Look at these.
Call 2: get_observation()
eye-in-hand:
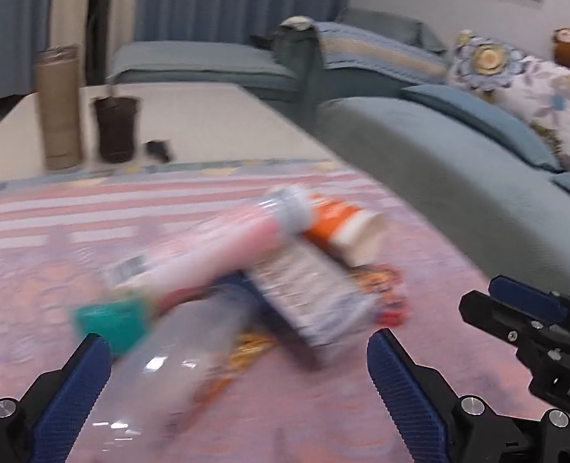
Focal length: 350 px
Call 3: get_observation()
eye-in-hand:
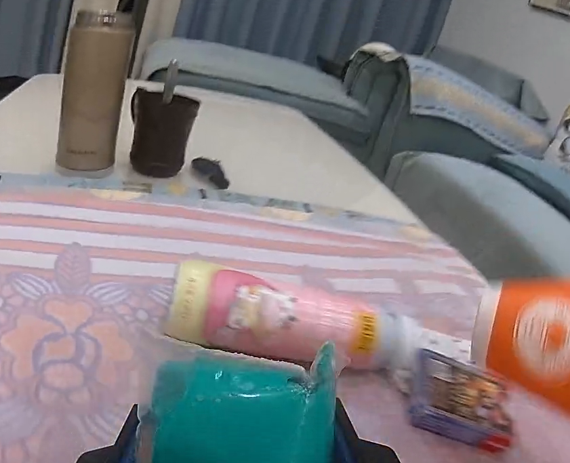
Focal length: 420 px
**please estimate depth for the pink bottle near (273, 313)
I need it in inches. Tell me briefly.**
Looks like 9.6 inches.

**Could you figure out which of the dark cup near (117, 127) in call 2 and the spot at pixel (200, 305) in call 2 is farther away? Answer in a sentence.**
The dark cup near (117, 127) in call 2 sits farther back.

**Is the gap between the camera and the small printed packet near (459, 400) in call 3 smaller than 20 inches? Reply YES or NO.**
YES

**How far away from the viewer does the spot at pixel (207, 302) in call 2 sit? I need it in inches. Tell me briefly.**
Roughly 8.7 inches from the viewpoint.

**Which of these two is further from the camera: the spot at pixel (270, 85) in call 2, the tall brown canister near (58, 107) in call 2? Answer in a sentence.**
My answer is the spot at pixel (270, 85) in call 2.

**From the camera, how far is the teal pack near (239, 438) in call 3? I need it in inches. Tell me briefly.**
Looks like 3.3 inches.

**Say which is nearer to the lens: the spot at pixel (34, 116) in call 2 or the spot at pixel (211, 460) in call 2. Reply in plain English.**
The spot at pixel (211, 460) in call 2, by the look of it.

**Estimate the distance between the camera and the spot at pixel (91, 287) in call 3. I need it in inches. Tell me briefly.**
10.7 inches.

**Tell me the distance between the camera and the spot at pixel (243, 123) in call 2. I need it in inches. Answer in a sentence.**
The spot at pixel (243, 123) in call 2 sits about 28.5 inches away.

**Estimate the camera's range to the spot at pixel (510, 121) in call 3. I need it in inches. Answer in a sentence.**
That's 50.3 inches.

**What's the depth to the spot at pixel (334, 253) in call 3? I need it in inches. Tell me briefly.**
Around 16.7 inches.

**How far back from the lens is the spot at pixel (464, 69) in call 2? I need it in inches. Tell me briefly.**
Approximately 47.9 inches.

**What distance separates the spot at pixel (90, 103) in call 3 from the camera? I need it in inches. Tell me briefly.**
Roughly 15.7 inches.

